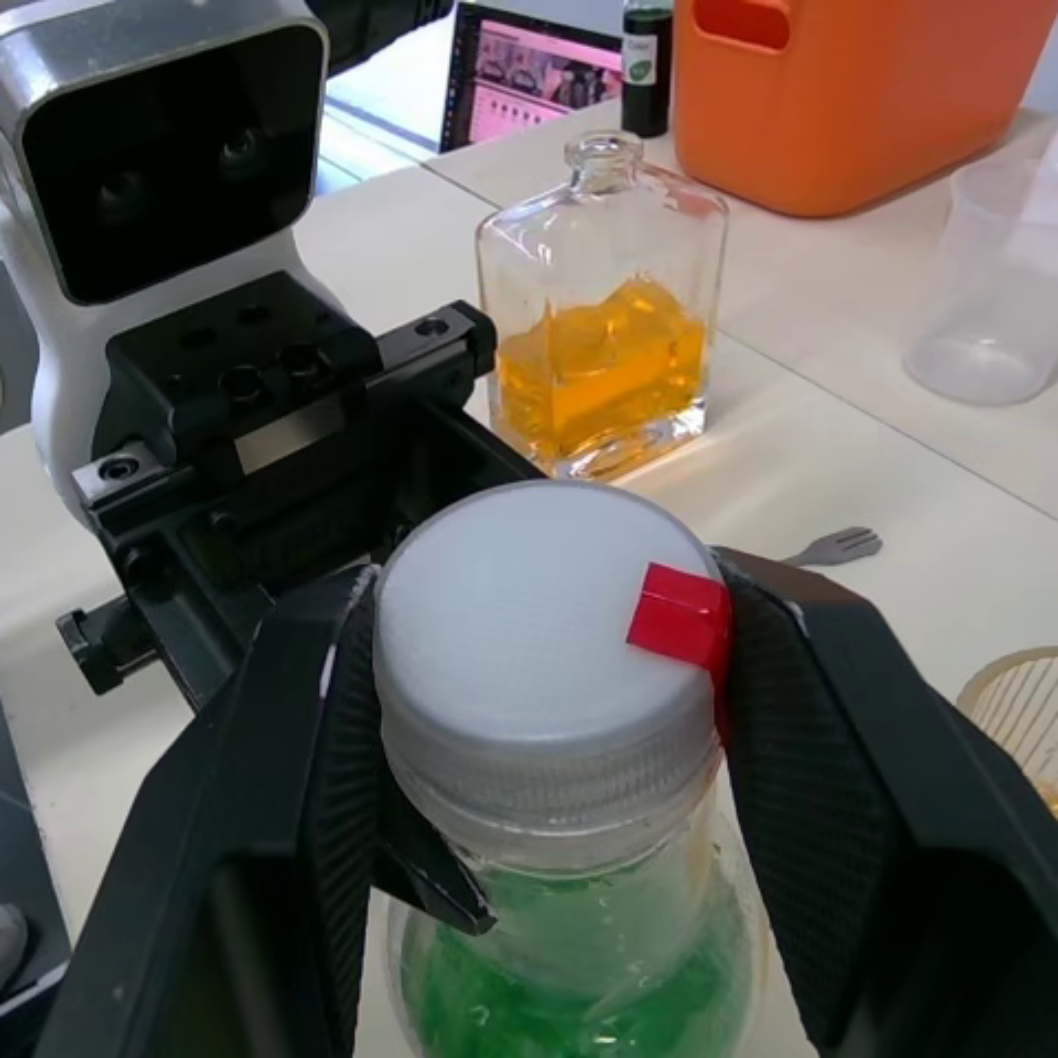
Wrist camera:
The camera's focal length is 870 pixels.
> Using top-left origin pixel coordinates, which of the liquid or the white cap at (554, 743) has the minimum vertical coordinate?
The liquid
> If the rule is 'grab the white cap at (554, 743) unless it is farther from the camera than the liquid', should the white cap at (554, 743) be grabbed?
Yes
